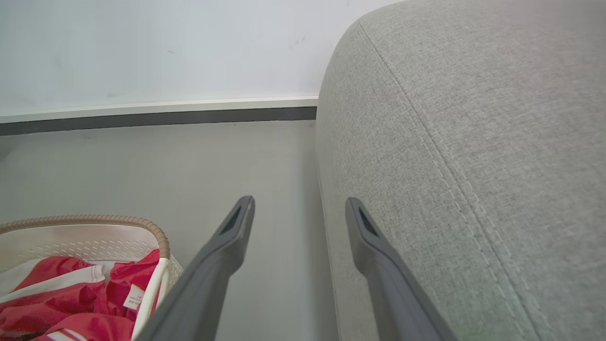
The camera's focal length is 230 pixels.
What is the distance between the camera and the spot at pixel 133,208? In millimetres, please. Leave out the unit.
471
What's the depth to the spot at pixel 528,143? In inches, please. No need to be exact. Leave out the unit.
4
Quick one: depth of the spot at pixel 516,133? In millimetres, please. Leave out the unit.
114
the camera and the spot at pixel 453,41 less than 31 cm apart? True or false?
true
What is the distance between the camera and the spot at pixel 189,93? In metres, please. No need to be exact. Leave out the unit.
0.60
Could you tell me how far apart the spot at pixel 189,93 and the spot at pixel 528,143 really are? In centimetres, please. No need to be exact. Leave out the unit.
67
